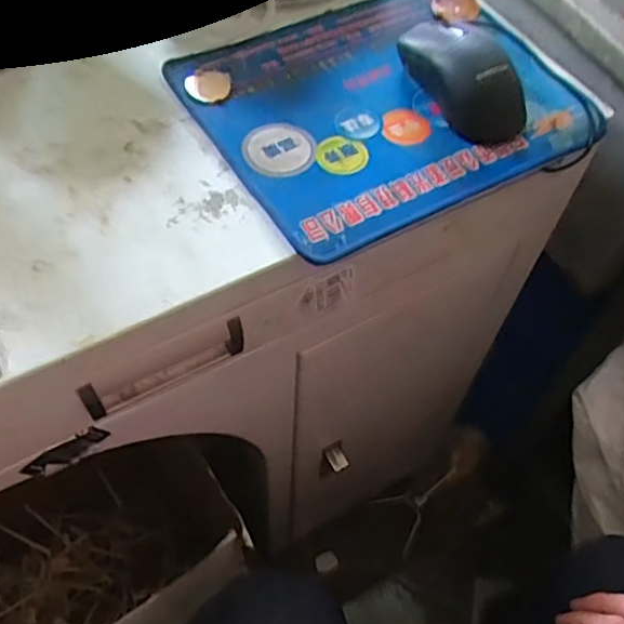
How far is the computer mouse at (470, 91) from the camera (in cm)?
44.5
